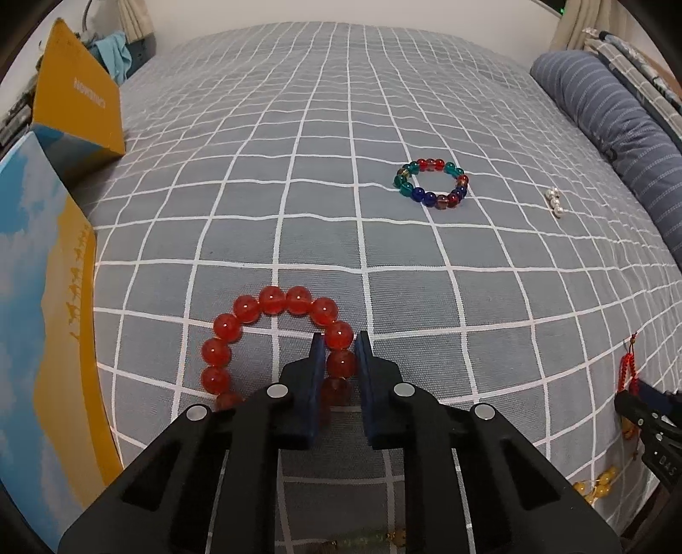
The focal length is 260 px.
Input: Of the spot at pixel <543, 342> and the spot at pixel <543, 276>, is the latter farther from the camera?
Output: Yep.
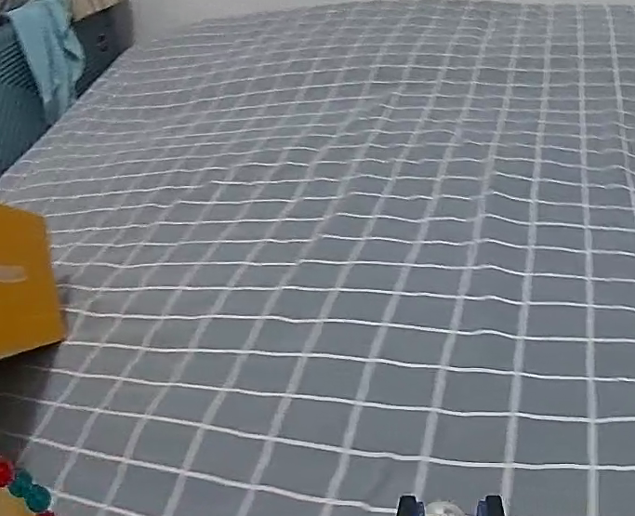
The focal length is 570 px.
Input: Of the spot at pixel <452, 97> and the spot at pixel <343, 340>, is the latter farther from the camera?
Output: Nope.
